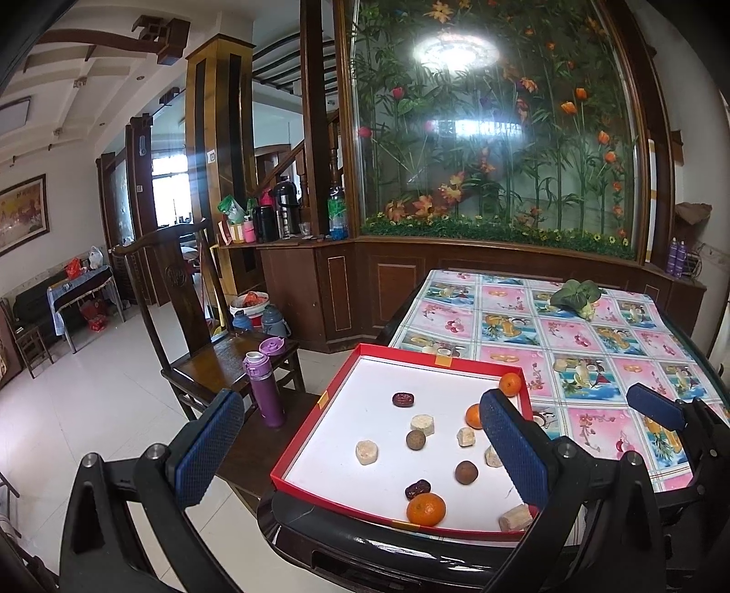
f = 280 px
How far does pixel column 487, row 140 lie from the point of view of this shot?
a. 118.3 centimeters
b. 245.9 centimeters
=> a. 118.3 centimeters
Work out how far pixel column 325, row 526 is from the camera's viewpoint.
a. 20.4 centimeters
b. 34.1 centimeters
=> a. 20.4 centimeters
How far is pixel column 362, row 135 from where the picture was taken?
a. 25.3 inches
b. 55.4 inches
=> b. 55.4 inches
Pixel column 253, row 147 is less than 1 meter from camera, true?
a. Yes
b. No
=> b. No
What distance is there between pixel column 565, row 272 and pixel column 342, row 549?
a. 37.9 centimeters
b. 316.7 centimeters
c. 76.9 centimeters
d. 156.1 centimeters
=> d. 156.1 centimeters
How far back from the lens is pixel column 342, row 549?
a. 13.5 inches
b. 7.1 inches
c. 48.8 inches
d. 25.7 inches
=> b. 7.1 inches
